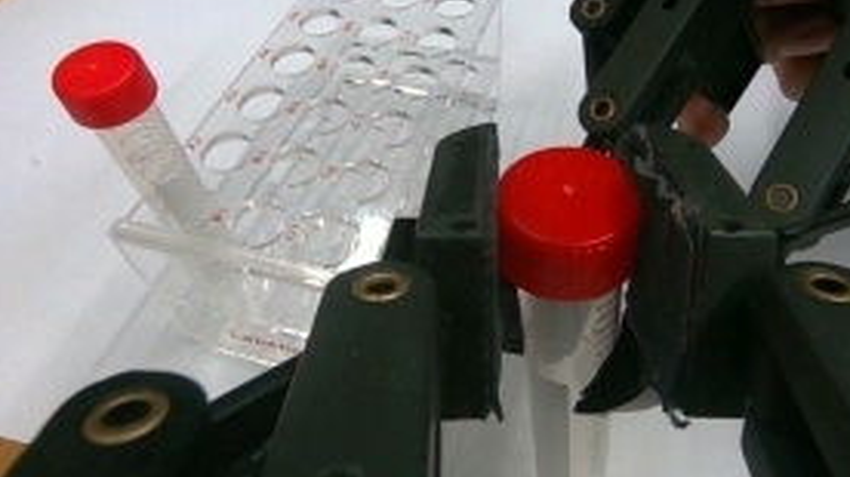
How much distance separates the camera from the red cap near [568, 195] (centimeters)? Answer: 8.1
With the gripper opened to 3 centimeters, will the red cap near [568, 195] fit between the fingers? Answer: yep
